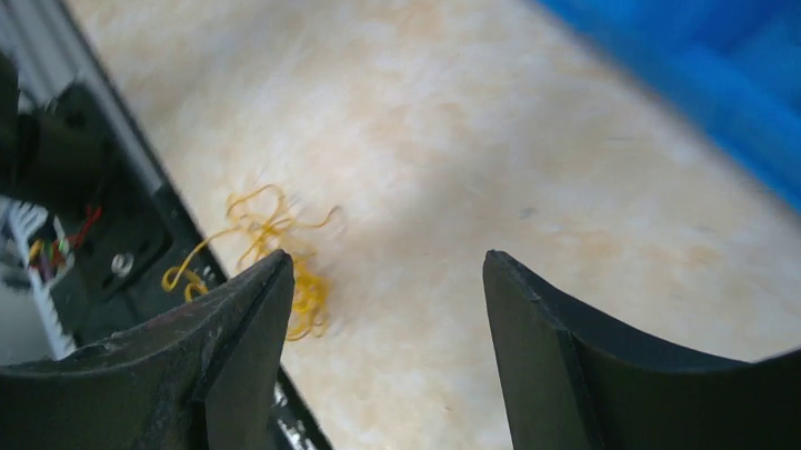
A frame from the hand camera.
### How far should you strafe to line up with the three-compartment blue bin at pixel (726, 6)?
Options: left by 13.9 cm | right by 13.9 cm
right by 13.9 cm

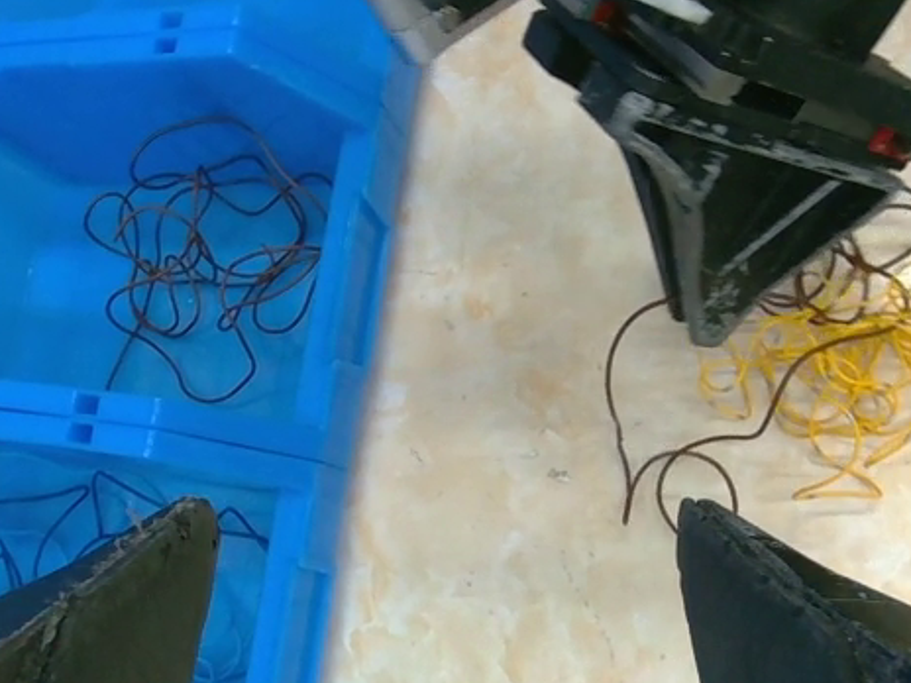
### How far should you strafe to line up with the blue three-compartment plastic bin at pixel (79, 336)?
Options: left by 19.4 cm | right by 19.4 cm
left by 19.4 cm

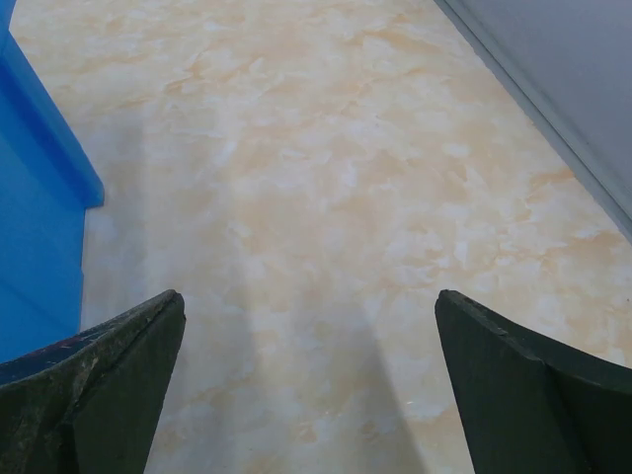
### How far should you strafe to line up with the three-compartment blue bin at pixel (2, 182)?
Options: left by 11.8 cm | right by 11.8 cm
left by 11.8 cm

